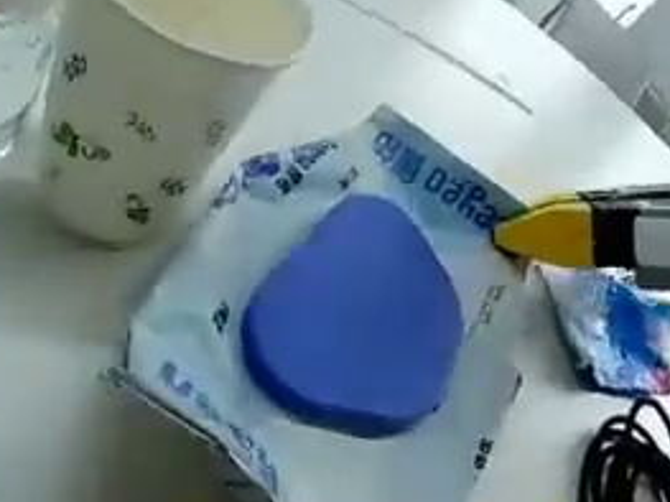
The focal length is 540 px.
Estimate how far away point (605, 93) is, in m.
0.999
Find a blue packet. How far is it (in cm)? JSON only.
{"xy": [355, 319], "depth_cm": 17.5}
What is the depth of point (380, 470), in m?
0.160
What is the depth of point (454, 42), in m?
0.497
